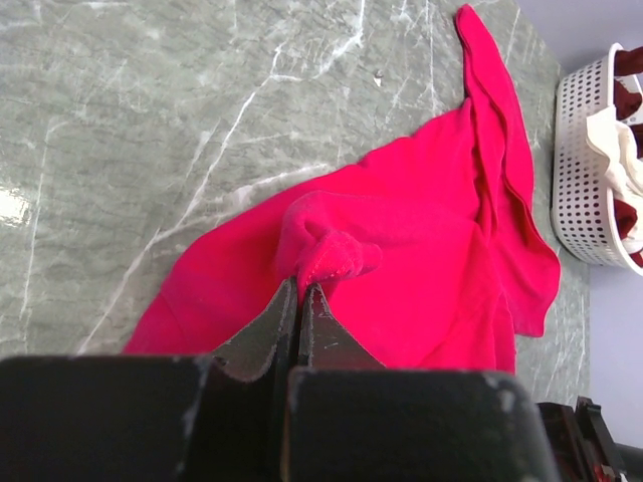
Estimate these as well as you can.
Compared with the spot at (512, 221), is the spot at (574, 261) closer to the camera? no
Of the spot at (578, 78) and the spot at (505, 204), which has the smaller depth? The spot at (505, 204) is nearer the lens.
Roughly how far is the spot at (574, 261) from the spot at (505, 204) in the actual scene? My estimate is 10.9 inches.
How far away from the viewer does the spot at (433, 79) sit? 16.7 inches from the camera.
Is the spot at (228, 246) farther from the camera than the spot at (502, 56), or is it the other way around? It would be the spot at (502, 56).
